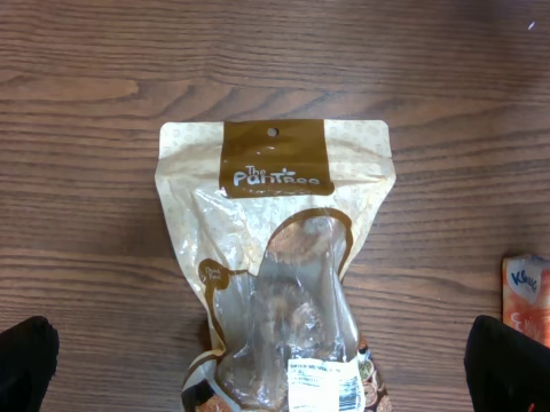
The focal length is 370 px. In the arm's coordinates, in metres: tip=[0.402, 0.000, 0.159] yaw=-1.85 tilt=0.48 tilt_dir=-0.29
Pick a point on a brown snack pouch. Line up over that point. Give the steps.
Brown snack pouch: at (276, 184)
Going straight down, the gripper lands at: (250, 265)
Gap right in the picture ≈ 0.015 m
Gap up in the picture ≈ 0.050 m
Picture right, in the arm's axes = (cos(yaw), sin(yaw)) = (cos(-1.85), sin(-1.85)) = (-0.276, -0.961)
Picture up, in the arm's axes = (-sin(yaw), cos(yaw)) = (0.961, -0.276)
Move = gap right * picture right + gap up * picture up = 0.015 * (-0.276, -0.961) + 0.050 * (0.961, -0.276) = (0.044, -0.028) m
New position = tip + move = (0.402, 0.000) + (0.044, -0.028) = (0.446, -0.028) m
Length of the move = sqrt(0.044^2 + (-0.028)^2) = 0.052 m
Lined up before the move (within 0.02 m)? 0.052 >= 0.02, so no
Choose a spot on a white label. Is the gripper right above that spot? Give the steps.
White label: at (324, 382)
Going straight down, the gripper lands at: (250, 265)
Gap right in the picture ≈ 0.047 m
Gap up in the picture ≈ -0.072 m
Picture right, in the arm's axes = (cos(yaw), sin(yaw)) = (cos(-1.85), sin(-1.85)) = (-0.276, -0.961)
Picture up, in the arm's axes = (-sin(yaw), cos(yaw)) = (0.961, -0.276)
Move = gap right * picture right + gap up * picture up = 0.047 * (-0.276, -0.961) + (-0.072) * (0.961, -0.276) = (-0.082, -0.025) m
New position = tip + move = (0.402, 0.000) + (-0.082, -0.025) = (0.320, -0.025) m
Length of the move = sqrt((-0.082)^2 + (-0.025)^2) = 0.086 m
Lined up (within 0.02 m)? 0.086 >= 0.02, so no
